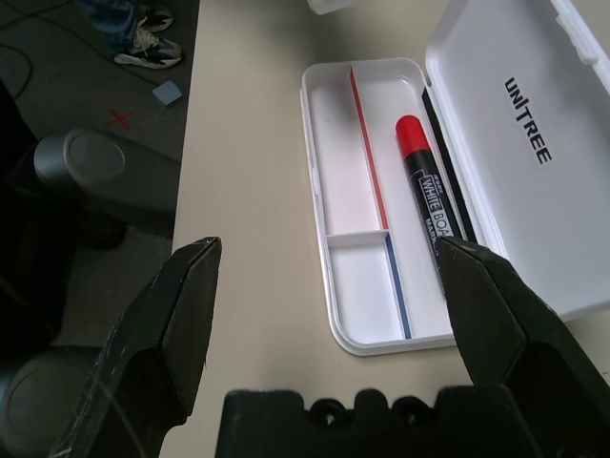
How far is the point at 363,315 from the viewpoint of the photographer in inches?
7.81

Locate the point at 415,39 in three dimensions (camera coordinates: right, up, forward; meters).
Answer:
(0.092, 0.150, 0.294)

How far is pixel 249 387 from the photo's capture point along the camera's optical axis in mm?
187

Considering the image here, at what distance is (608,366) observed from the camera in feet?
0.62

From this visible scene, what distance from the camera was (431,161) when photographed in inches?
8.94

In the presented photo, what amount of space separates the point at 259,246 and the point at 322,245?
0.121 feet

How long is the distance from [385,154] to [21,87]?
1.52 metres

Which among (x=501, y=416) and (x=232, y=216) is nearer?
(x=501, y=416)

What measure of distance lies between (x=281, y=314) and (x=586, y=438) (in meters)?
0.15

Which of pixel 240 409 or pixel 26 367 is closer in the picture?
pixel 240 409

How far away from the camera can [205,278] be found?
4.20 inches

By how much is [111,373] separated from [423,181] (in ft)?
0.64

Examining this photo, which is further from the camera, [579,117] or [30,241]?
[30,241]

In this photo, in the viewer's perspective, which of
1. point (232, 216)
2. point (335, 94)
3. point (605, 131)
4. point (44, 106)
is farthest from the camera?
point (44, 106)

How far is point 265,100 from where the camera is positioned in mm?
270

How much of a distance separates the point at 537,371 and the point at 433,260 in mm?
138

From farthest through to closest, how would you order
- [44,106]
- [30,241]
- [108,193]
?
[44,106] → [108,193] → [30,241]

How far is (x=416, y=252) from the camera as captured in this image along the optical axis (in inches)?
8.40

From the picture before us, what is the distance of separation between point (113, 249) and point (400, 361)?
104.2 cm

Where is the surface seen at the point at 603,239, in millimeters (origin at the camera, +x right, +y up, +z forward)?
(121, -4, 148)

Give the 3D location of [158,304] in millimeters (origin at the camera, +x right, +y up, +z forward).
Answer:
(-32, -17, 85)

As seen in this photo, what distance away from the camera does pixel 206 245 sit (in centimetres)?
11.1

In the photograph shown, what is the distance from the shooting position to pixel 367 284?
20.6cm
